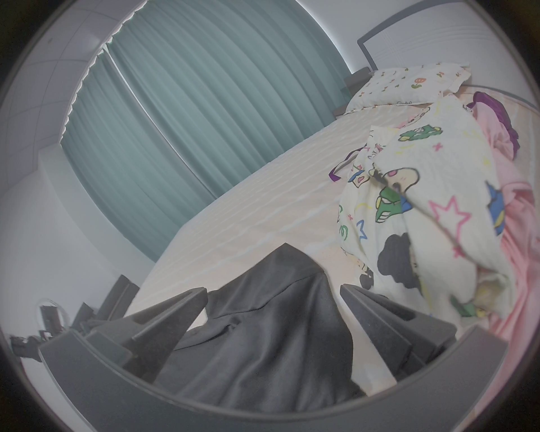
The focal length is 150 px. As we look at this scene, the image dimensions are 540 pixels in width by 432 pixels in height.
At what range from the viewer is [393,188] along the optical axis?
0.293 ft

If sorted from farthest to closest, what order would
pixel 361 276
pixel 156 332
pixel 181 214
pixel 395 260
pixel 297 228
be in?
pixel 181 214 > pixel 297 228 > pixel 361 276 > pixel 395 260 > pixel 156 332

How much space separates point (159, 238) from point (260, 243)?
2086 mm

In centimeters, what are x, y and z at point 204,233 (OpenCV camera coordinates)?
(-27.0, 6.9, 57.1)

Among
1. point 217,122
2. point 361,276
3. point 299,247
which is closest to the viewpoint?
point 361,276

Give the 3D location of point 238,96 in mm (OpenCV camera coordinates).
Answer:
(-253, -972, 954)

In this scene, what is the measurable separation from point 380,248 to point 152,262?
2702mm

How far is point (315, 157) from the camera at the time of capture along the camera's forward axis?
0.468 meters

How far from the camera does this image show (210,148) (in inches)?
45.87

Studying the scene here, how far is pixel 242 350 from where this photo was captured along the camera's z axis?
12.6cm

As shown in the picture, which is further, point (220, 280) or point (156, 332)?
point (220, 280)

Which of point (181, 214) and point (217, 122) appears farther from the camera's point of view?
point (181, 214)

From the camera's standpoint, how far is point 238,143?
3.804 feet

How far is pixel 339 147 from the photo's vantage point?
15.96 inches

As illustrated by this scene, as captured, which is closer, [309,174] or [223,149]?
[309,174]

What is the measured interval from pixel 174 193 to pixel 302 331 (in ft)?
5.454

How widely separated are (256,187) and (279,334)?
55.6cm

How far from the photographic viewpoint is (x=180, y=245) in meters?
0.692

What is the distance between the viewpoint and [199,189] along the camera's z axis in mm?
1356

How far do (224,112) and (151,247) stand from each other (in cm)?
206.3

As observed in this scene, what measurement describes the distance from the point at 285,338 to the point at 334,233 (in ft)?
0.458

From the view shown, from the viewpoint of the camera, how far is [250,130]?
43.63 inches

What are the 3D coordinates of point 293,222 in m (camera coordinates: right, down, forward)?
(0.044, 0.011, 0.267)
